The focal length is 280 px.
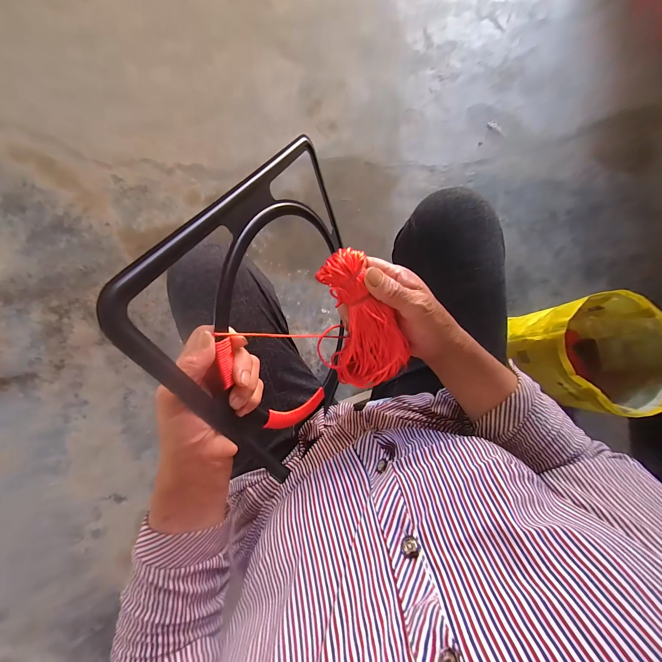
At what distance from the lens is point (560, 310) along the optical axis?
0.59 meters

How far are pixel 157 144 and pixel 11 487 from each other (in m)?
1.01

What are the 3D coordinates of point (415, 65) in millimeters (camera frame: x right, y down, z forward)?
(278, -875, 939)

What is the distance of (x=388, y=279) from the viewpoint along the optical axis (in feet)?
0.86

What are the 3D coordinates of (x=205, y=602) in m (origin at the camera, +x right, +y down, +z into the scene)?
(-0.119, 0.257, 0.270)

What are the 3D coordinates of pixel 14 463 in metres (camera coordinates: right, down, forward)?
(-0.820, 0.344, 0.738)

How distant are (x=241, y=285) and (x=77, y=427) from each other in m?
0.73

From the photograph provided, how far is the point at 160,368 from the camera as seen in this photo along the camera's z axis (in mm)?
205

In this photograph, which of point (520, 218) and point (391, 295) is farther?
point (520, 218)

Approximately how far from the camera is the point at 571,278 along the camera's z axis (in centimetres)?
79.4

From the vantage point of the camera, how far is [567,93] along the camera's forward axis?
86.7 cm

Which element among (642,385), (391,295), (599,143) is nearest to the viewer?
(391,295)

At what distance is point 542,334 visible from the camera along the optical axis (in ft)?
1.92

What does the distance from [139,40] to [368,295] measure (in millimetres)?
1238

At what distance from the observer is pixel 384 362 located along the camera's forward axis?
28.4 cm

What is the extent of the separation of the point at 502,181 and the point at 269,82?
78.2cm

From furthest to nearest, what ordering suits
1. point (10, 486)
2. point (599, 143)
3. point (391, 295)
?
point (599, 143), point (10, 486), point (391, 295)

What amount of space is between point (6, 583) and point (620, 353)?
1.57 meters

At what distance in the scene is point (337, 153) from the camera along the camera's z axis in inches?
34.64

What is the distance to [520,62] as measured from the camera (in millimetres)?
890

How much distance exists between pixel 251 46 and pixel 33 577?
5.235 ft

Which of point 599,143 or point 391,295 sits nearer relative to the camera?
point 391,295
